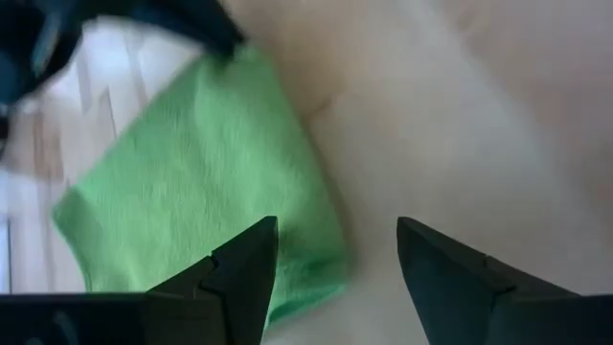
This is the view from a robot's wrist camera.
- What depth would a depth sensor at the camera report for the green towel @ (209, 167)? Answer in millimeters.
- 166 mm
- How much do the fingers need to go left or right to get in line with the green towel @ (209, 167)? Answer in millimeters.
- Left by 64 mm
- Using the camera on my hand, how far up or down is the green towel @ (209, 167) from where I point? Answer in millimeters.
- Up by 3 mm
